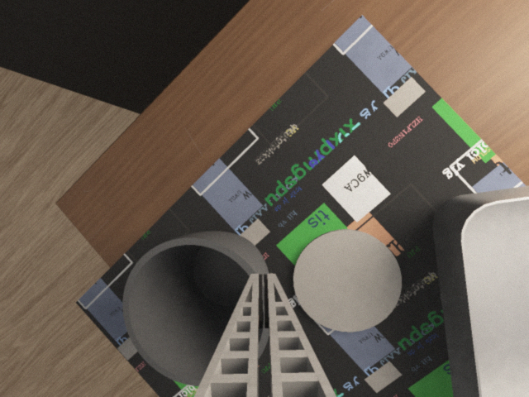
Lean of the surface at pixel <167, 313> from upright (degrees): 10
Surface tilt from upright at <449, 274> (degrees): 0
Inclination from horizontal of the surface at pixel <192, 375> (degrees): 86
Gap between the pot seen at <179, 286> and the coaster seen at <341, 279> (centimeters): 2.5
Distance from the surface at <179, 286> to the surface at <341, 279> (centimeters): 15.1
